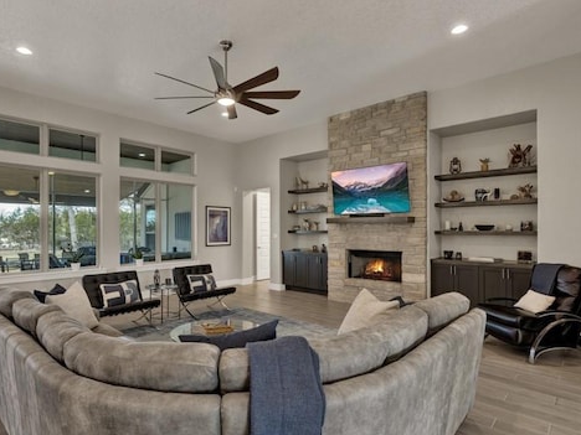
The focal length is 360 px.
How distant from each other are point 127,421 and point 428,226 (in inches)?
216

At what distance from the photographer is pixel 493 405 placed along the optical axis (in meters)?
2.86

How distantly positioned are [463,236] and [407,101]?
2.39 m

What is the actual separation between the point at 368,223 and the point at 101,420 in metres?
5.70

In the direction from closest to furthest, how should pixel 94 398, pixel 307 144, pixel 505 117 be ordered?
pixel 94 398, pixel 505 117, pixel 307 144

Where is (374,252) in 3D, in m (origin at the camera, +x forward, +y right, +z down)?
(6.68, 1.51, 0.64)

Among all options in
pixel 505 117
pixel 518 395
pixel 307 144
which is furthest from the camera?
pixel 307 144

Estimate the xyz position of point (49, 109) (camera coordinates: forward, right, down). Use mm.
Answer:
(5679, -3991, -1780)

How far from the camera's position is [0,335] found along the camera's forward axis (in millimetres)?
1998

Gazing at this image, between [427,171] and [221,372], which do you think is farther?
[427,171]

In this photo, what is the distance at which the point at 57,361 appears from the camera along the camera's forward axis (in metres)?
1.58

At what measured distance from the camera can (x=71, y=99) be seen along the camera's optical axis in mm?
5733

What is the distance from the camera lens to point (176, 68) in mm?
4600

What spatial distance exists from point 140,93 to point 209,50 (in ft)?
6.24

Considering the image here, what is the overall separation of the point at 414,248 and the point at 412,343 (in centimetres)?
423

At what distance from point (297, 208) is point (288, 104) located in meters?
2.52

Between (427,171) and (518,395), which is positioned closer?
(518,395)

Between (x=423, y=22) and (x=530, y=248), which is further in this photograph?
(x=530, y=248)

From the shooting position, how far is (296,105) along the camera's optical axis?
6278 millimetres

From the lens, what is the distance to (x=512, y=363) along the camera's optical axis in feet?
12.3

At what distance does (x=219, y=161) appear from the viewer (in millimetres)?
8412

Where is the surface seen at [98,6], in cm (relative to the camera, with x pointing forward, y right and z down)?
(332, -183, -200)

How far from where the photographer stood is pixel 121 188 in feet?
22.1
